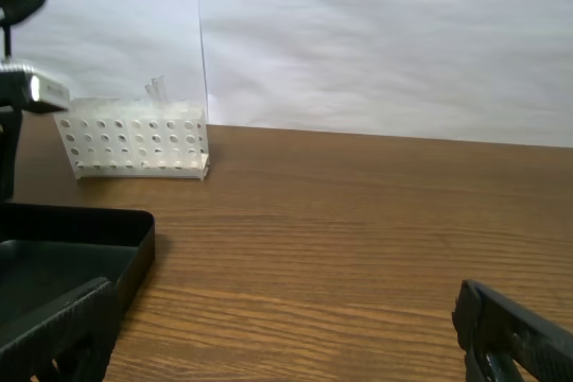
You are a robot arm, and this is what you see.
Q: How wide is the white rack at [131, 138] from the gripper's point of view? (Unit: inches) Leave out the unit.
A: 4.0
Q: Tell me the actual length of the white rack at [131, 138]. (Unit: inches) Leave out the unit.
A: 7.6
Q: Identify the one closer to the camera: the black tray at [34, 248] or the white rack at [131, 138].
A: black tray
